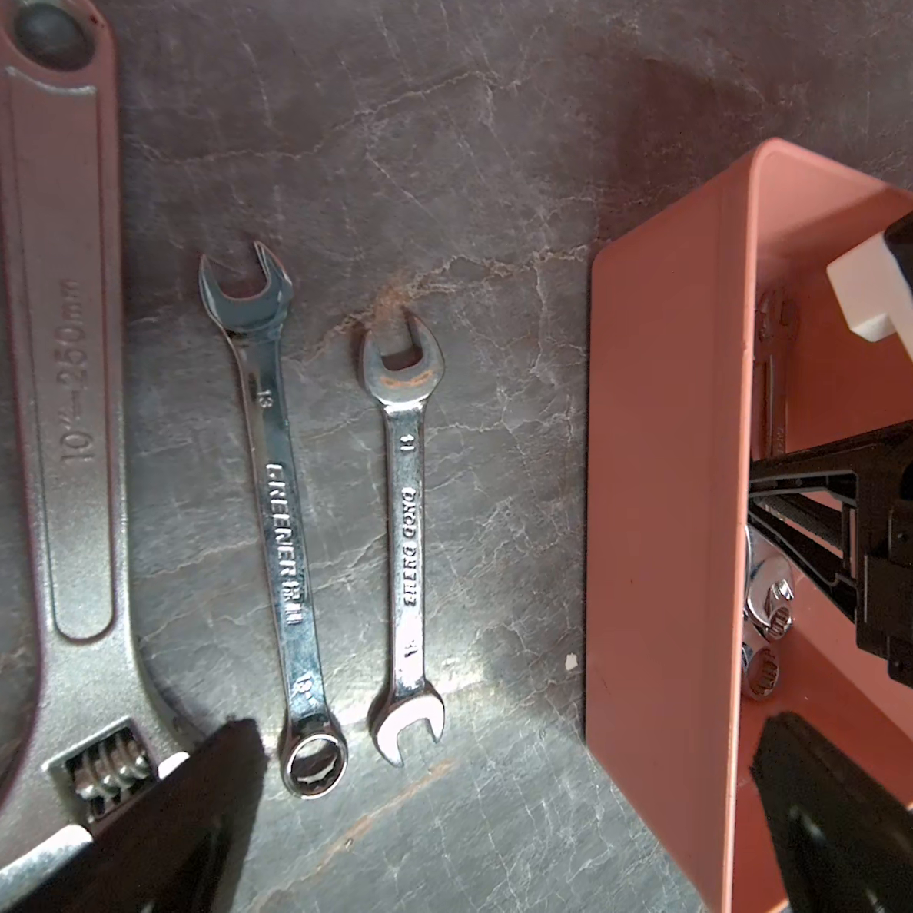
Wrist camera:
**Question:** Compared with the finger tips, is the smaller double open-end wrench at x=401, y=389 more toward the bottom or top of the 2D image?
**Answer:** The smaller double open-end wrench at x=401, y=389 is nearer the top of the 2D image than the finger tips.

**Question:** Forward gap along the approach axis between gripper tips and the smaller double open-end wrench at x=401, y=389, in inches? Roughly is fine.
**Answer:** Roughly 4 inches.

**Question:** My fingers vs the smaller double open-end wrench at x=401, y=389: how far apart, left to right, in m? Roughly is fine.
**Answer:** From here, 0.04 metres left.

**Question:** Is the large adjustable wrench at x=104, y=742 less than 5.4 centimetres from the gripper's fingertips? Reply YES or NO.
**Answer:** NO

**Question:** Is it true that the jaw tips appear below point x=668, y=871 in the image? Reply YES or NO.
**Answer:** NO.

